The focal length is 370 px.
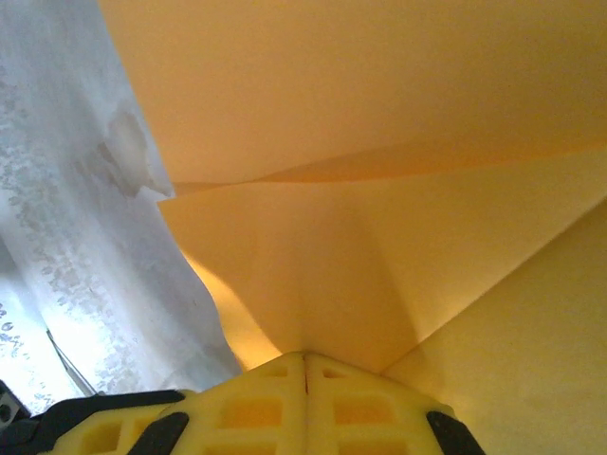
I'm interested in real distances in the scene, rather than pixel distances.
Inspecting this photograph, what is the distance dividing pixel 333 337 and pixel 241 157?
1.69 inches

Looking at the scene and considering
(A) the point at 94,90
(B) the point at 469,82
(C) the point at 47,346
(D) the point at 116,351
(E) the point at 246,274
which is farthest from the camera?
(C) the point at 47,346

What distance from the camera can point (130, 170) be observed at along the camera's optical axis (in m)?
0.12

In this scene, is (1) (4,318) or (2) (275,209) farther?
(1) (4,318)

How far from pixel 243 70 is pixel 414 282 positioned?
0.05 metres

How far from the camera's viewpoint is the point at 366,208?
6.1cm

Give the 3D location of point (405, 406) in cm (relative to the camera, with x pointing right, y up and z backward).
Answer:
(1.8, -3.1, -6.5)

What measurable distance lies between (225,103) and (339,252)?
0.04 meters

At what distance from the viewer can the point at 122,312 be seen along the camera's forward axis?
8.09 inches

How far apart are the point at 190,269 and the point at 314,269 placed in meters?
0.06

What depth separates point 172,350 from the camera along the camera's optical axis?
168mm

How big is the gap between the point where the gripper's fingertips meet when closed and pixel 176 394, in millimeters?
52

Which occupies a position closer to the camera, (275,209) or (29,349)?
(275,209)

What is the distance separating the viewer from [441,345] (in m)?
0.06

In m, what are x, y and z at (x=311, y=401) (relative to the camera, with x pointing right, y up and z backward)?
(0.001, -0.031, -0.067)

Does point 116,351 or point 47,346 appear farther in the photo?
point 47,346

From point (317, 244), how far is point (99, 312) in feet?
0.77

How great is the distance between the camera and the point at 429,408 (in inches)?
2.53

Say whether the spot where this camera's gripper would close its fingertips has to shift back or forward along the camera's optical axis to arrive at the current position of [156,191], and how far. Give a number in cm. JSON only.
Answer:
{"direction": "forward", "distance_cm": 2.0}

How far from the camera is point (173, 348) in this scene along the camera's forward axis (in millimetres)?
166

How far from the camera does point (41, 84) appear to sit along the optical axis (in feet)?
0.49

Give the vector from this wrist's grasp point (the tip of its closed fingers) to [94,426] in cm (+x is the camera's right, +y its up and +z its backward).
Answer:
(-6.1, -2.1, -1.3)

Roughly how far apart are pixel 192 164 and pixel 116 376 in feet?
0.96

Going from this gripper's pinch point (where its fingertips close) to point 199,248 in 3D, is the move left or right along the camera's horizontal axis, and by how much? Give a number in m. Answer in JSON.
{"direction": "left", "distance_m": 0.027}

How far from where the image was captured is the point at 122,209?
0.457ft

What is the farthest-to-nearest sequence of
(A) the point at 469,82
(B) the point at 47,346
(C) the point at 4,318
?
(B) the point at 47,346
(C) the point at 4,318
(A) the point at 469,82

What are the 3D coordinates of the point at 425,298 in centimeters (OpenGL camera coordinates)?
(2.0, -1.1, -6.1)
